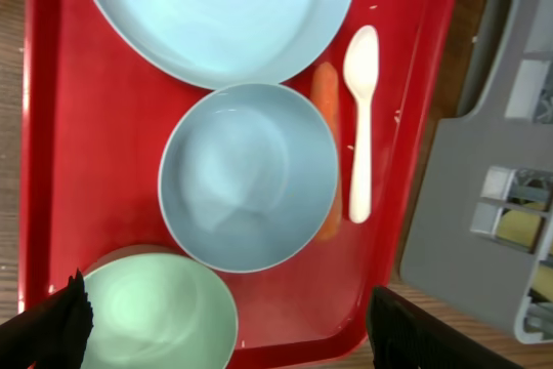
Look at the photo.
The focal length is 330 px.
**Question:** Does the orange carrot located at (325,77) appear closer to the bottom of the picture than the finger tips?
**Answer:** No.

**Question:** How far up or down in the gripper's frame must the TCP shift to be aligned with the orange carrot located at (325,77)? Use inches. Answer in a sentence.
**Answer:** The up/down offset of the orange carrot located at (325,77) from the tool axis, in the gripper's own frame, is 1.5 inches up.

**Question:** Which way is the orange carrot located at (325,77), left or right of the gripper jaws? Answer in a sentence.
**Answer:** The orange carrot located at (325,77) is positioned to the gripper's right.

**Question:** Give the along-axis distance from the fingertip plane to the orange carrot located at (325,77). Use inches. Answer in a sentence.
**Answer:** The axial distance from the jaws to the orange carrot located at (325,77) is 7.0 inches.

